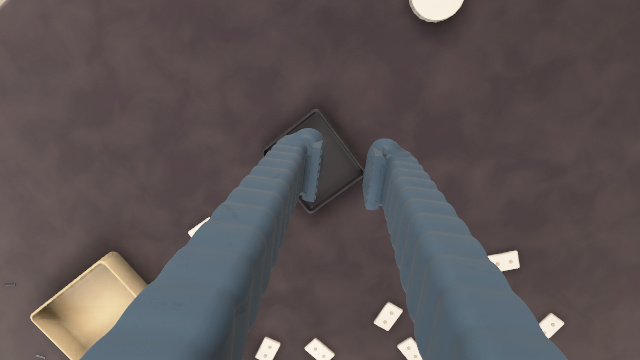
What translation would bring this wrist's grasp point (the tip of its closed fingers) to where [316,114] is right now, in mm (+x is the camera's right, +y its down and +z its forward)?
(-21, -61, 136)

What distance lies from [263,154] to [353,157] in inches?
3.81

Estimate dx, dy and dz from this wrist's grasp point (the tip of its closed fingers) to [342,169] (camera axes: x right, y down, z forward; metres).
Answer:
(0.007, -0.002, 0.150)

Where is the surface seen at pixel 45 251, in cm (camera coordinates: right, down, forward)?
(-33.6, 8.8, 50.2)

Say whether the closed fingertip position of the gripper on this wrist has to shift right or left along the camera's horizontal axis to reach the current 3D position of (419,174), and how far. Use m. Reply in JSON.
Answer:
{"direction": "right", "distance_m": 0.040}

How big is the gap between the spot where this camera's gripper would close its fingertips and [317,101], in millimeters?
157

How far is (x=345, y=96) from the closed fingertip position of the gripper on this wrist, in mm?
155

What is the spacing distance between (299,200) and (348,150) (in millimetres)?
77

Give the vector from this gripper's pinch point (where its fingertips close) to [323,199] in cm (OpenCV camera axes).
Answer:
(-1.4, 3.1, 15.9)

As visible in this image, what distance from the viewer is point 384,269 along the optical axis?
0.482 metres

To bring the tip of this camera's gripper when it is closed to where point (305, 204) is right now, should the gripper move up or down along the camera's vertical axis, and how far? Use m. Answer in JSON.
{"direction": "down", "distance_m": 0.036}

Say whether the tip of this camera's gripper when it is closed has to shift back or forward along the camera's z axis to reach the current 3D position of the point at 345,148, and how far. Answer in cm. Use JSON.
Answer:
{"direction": "forward", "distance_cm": 14.3}

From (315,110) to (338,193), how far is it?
0.093 m

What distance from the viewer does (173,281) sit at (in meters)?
0.099

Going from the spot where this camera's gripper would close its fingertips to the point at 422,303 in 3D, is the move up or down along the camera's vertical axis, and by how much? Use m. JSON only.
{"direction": "down", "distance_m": 0.049}

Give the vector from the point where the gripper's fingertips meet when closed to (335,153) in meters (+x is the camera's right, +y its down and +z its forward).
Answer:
(-0.001, -0.020, 0.146)

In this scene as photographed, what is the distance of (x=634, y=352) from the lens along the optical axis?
1.610 feet

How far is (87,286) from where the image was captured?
508 mm

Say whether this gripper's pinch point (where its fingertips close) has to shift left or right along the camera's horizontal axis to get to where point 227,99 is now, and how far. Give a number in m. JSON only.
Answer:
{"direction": "left", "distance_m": 0.118}

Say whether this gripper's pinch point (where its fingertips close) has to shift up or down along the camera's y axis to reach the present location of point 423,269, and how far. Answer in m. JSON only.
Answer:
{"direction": "down", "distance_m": 0.040}
